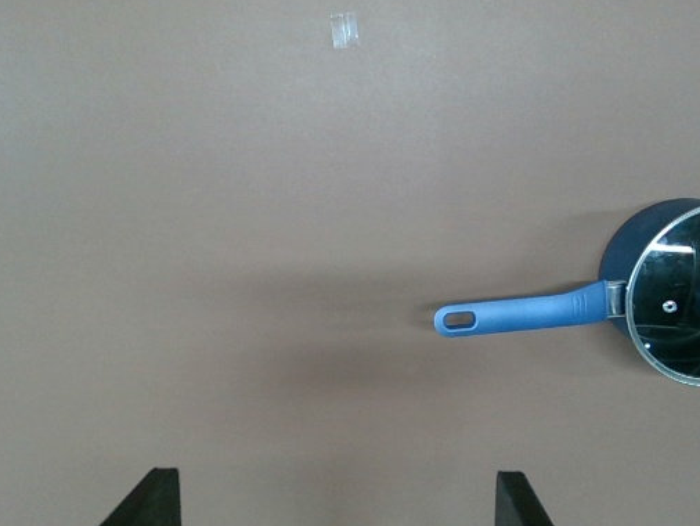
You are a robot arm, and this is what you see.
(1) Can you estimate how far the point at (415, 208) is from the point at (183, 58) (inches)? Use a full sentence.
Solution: Taking depth into account, the point at (183, 58) and the point at (415, 208) are 10.6 inches apart.
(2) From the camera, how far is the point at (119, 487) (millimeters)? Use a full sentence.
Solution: Along the camera's viewing axis, the point at (119, 487) is 629 millimeters out.
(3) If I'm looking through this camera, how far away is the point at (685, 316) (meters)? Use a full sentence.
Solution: Relative to the camera, the point at (685, 316) sits at a depth of 0.457 meters.
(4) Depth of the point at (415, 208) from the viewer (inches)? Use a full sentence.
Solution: Relative to the camera, the point at (415, 208) sits at a depth of 21.4 inches.
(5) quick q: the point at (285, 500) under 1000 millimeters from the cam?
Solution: yes
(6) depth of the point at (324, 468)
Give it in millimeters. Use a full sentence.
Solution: Relative to the camera, the point at (324, 468) sits at a depth of 607 millimeters.
